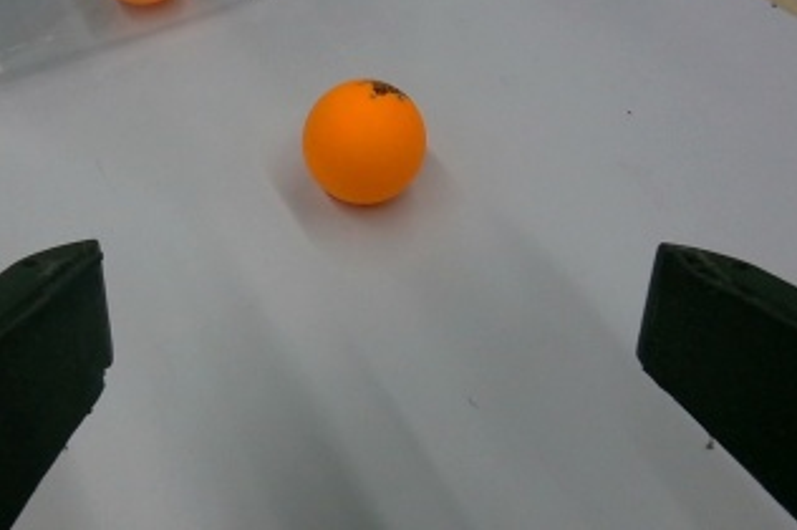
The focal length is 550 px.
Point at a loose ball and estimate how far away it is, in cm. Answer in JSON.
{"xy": [364, 142], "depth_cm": 16.2}
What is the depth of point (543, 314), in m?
0.168
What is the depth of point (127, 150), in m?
0.197
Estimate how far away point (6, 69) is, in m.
0.218
